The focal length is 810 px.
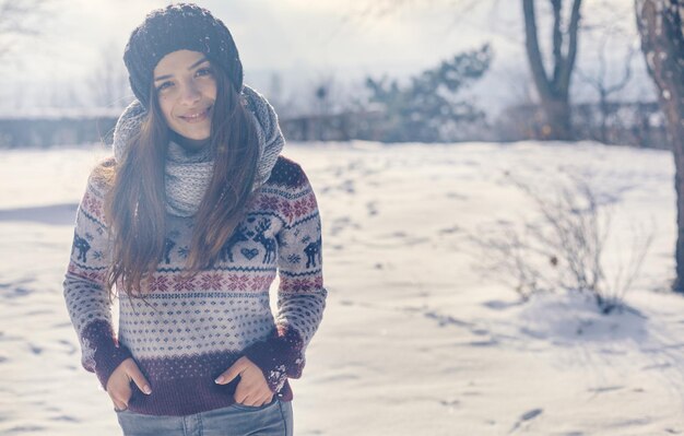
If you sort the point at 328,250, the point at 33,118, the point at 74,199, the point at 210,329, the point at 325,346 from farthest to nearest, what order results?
the point at 33,118 > the point at 74,199 > the point at 328,250 > the point at 325,346 > the point at 210,329

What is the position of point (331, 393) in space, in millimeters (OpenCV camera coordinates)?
(-49, 837, 3877)

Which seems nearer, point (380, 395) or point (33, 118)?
point (380, 395)

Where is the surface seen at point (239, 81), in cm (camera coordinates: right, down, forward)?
(-24, -32, 192)

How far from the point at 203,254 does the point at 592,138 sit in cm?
1568

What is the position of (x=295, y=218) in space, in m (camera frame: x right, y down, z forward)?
(-0.11, 0.00, 1.87)

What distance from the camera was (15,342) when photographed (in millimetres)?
4535

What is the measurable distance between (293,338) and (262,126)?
504 millimetres

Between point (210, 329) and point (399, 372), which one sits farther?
point (399, 372)

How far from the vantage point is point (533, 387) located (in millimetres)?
3875

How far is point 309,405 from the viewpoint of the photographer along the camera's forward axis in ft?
12.2

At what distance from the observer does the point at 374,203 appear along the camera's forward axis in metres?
9.39

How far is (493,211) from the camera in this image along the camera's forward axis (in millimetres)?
8594

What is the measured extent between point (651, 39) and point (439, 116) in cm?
2043

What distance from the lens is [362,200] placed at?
9.66 meters

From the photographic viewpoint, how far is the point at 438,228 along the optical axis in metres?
7.90

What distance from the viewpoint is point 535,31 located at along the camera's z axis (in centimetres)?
1752

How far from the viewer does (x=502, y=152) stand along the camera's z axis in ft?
46.1

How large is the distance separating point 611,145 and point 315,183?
6.56 m

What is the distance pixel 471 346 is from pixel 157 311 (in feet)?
9.66

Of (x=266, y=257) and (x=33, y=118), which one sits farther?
(x=33, y=118)

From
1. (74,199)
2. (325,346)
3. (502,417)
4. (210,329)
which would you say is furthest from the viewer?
(74,199)

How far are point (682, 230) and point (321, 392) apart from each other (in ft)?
8.78
